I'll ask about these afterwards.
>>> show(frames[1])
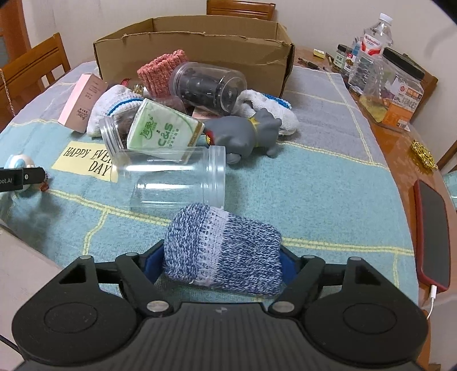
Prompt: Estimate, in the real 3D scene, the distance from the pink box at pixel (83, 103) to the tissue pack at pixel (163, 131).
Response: Roughly 15.6 centimeters.

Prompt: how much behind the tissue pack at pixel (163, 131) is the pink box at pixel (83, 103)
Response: Roughly 4.3 centimeters.

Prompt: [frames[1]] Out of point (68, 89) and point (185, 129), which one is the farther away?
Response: Point (68, 89).

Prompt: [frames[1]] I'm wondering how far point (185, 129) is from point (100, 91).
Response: Roughly 16.7 centimeters.

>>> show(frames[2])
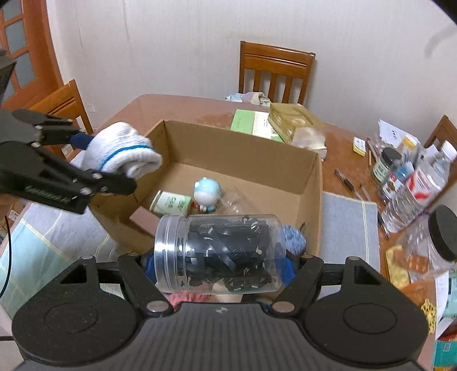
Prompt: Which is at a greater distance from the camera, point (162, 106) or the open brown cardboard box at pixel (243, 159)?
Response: Point (162, 106).

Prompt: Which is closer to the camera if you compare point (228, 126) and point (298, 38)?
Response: Point (228, 126).

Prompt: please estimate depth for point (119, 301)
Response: Roughly 5.5 centimeters.

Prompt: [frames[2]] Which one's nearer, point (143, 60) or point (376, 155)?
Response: Point (376, 155).

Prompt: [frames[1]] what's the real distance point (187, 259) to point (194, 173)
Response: Roughly 6.7 centimeters.

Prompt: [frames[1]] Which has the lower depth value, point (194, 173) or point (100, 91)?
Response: Point (194, 173).

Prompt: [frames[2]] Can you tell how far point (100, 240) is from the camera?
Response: Roughly 32.5 centimeters.

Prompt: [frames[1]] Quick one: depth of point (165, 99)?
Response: Roughly 22.8 centimeters.

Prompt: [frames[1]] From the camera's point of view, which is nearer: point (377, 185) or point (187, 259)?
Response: Point (187, 259).

